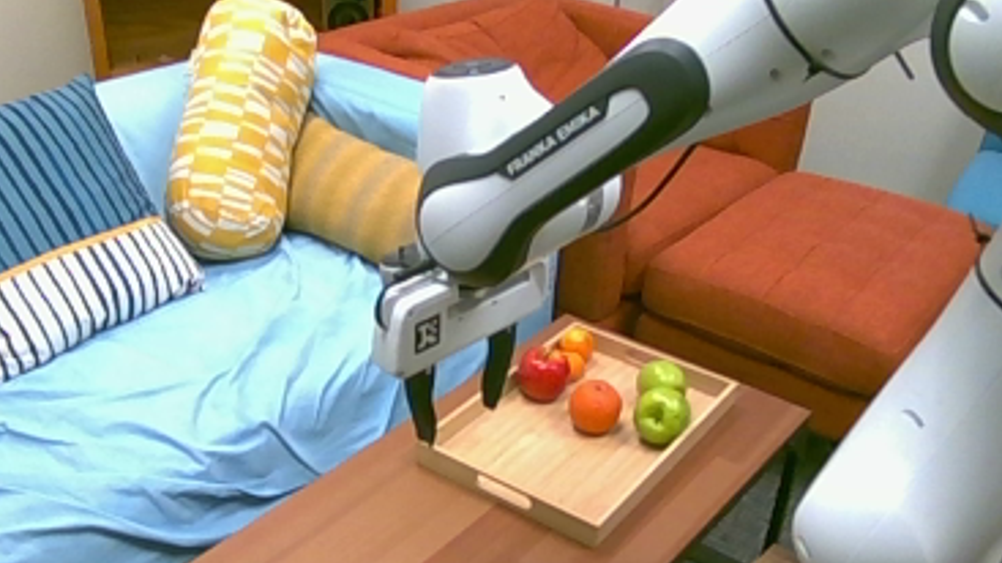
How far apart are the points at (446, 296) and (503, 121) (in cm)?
16.4
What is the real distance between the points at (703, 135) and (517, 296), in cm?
34.6
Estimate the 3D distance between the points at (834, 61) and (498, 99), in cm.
28.1
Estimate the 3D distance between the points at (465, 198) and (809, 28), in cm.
25.2
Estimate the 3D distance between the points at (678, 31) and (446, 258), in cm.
22.8
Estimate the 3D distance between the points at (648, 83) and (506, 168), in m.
0.118
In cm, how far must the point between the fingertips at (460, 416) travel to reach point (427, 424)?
5.3
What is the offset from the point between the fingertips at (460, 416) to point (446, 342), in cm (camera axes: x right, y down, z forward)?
-1.4, -6.7, -9.5
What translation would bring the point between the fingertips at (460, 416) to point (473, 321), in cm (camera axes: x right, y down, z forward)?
1.1, -8.8, -8.0
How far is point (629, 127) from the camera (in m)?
0.677
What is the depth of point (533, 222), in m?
0.744
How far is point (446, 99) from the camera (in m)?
0.846
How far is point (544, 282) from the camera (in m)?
1.028
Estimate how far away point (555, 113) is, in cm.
70.3
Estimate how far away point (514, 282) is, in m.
1.003
